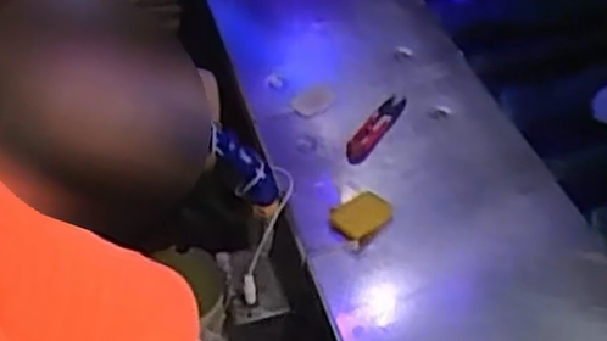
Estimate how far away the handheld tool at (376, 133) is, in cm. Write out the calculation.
Edges: (401, 96), (348, 162)
Real span across the line of sight ≈ 8.2 cm
Span in pixels = √((401 − 348)² + (162 − 96)²) = 85 px
Focal length ≈ 880 px
Depth = focal length × real span ÷ span in pixels = 880 × 8.2 ÷ 85 = 84.9 cm
